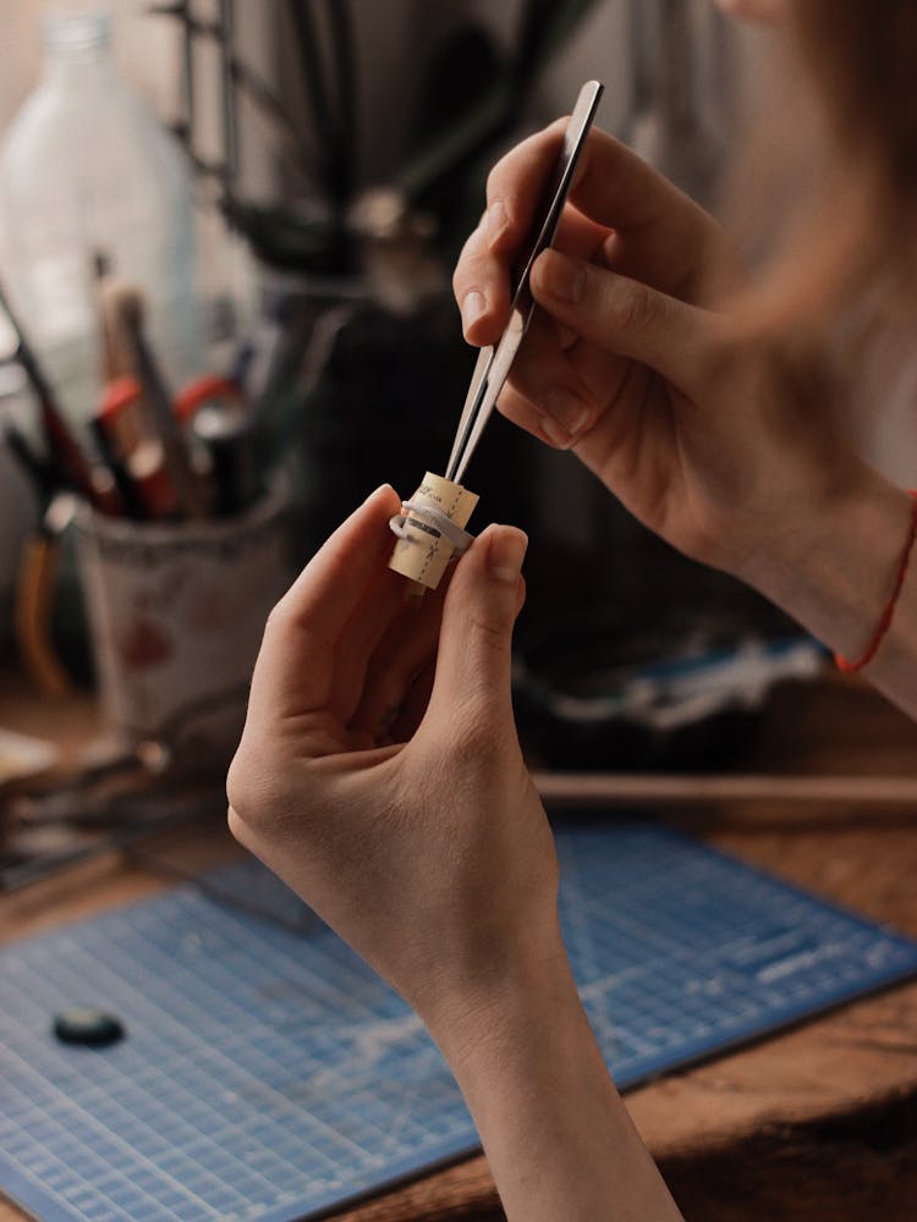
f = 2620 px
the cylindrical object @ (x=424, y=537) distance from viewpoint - 73 cm
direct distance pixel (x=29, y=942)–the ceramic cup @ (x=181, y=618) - 16 cm
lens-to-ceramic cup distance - 104 cm
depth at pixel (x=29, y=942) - 93 cm
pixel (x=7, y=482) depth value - 119 cm
